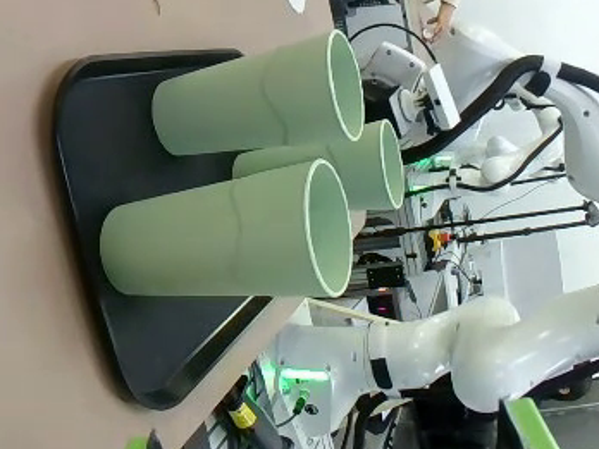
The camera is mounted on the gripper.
More than 6 inches wide: is that true of the cup located at (295,95)? Write 1 for yes and 0 for no. 0
From the camera, how far is the cup located at (295,95)? (Unit: inches) 16.6 inches.
How long do you think the cup located at (295,95) is? (Unit: inches) 6.5 inches.
